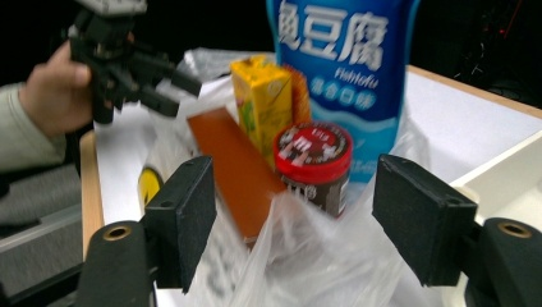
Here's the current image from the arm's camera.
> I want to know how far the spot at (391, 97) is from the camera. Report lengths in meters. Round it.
0.21
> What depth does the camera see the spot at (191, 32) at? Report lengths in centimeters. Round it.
100
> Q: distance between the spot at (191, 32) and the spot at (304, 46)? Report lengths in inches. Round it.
35
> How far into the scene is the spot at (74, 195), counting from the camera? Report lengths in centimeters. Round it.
128
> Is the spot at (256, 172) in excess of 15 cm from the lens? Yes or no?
yes
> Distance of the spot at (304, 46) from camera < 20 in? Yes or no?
yes
